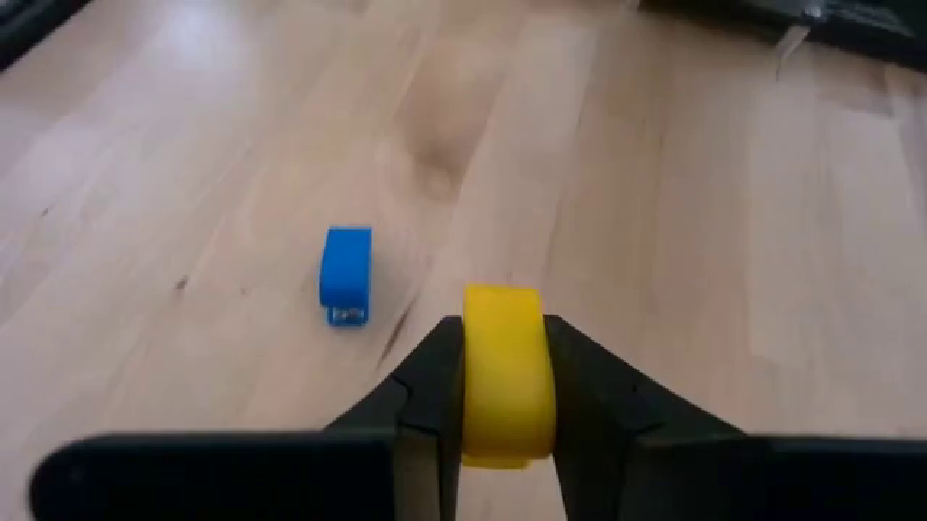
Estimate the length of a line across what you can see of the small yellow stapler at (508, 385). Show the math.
Actual size ≈ 3.7 cm
Edges: (508, 469), (510, 287)
Apparent size = √((510 − 508)² + (469 − 287)²) = 182 px
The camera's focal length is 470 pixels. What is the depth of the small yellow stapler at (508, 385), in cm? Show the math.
Depth = focal length × actual size / apparent size = 470 × 3.7 / 182 = 9.6 cm
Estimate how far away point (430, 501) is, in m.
0.06
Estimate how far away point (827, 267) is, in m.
0.23
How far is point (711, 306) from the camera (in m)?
0.21
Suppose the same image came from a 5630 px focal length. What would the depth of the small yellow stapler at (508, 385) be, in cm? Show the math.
Depth = focal length × actual size / apparent size = 5630 × 3.7 / 182 = 114.5 cm
